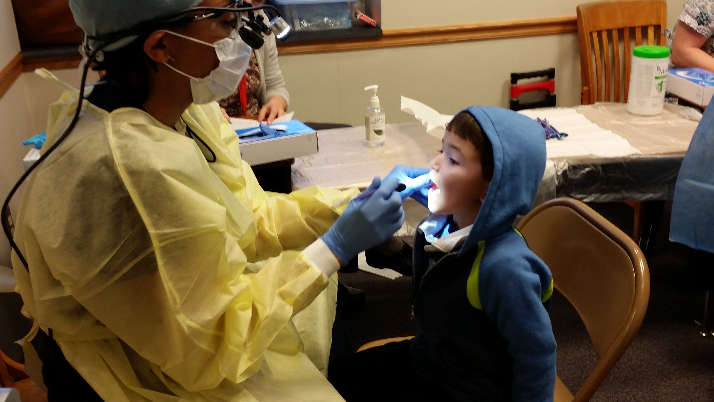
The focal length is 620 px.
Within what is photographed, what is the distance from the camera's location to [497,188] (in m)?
1.09

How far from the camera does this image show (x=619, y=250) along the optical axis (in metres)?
1.11

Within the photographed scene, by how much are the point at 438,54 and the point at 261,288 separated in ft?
7.19

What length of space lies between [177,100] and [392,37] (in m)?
1.96

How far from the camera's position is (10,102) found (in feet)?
7.42

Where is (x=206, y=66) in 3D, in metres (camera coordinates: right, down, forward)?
(-0.26, -0.23, 1.07)

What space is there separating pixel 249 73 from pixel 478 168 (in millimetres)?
1392

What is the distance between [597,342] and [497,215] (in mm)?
303

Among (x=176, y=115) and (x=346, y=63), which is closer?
(x=176, y=115)

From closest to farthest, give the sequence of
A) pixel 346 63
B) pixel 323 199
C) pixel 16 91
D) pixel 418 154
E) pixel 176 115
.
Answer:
1. pixel 176 115
2. pixel 323 199
3. pixel 418 154
4. pixel 16 91
5. pixel 346 63

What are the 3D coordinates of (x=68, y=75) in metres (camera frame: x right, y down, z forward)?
(-1.20, -0.52, 2.62)

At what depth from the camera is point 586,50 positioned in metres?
2.95

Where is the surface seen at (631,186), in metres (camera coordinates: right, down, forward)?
(0.78, -0.04, 1.76)

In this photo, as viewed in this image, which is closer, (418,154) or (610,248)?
(610,248)

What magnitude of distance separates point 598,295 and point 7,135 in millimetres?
1939

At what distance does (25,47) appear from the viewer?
2.59m

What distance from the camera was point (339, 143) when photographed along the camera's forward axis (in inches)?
74.5

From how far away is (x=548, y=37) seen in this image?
307cm

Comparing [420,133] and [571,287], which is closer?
[571,287]

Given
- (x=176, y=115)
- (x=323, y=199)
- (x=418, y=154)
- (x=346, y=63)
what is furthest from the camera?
(x=346, y=63)

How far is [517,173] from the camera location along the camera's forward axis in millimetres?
1105

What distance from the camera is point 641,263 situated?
105cm

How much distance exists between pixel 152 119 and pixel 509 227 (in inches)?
25.7
